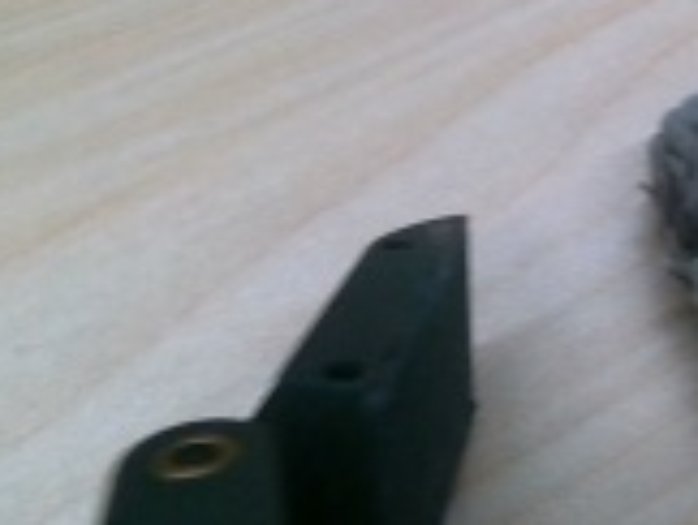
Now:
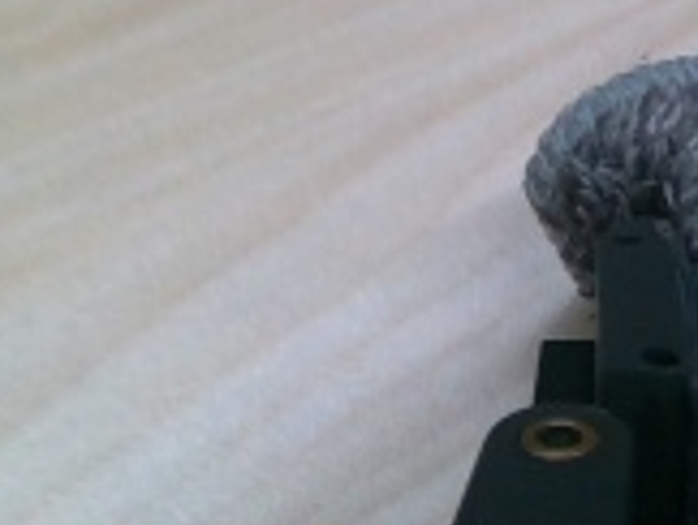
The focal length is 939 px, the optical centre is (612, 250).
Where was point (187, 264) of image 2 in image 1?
[301, 194]
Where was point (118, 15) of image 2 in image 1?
out of view
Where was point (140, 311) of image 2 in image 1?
[252, 243]
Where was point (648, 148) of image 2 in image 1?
moved
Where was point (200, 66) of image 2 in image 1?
out of view
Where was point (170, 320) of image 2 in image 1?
[284, 254]
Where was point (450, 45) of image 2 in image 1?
out of view
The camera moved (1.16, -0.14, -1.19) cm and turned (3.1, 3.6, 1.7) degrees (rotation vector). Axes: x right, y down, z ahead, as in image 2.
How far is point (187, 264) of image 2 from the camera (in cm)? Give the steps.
Match in image 1: (301, 194)
Lens distortion: small
Without the rotation = (301, 194) rotated by (-3.1, -3.6, -1.7) degrees = (234, 255)
Disparity in x = 234 - 187 = 47 px
Pixels from centre = 234 - 612 = -378 px
Depth = (focal length · move right - pixels from centre · move ahead) / disparity = (939 · 1.16 - (-378) · (-1.19)) / 47 = (1089.24 - 449.82) / 47 = 639.42 / 47 = 13.6 cm
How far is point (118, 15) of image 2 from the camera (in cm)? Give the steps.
Match in image 1: out of view, so can't triangulate
Estimated depth ≈ 15.5 cm
